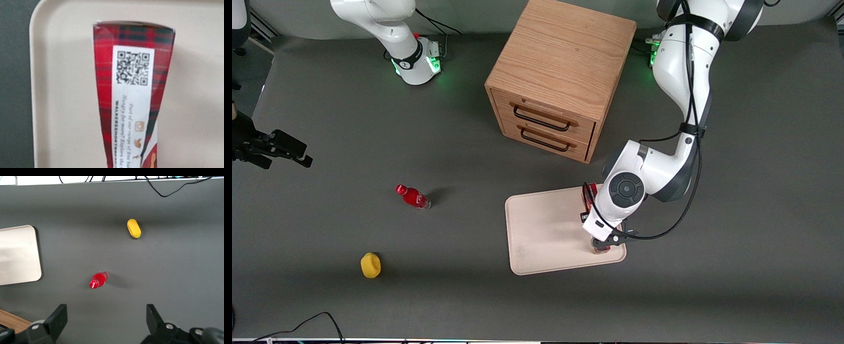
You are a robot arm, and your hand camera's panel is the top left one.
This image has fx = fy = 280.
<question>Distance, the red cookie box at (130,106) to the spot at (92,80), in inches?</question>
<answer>4.7 inches</answer>
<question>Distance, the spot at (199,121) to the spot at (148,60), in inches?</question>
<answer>5.2 inches</answer>
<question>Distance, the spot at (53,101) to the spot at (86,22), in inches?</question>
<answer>2.9 inches</answer>
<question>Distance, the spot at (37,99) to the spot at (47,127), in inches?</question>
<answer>1.1 inches</answer>
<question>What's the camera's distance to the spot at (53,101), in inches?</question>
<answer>9.7 inches</answer>
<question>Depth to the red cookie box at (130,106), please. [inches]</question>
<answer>4.9 inches</answer>
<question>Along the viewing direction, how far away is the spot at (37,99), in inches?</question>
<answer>9.5 inches</answer>
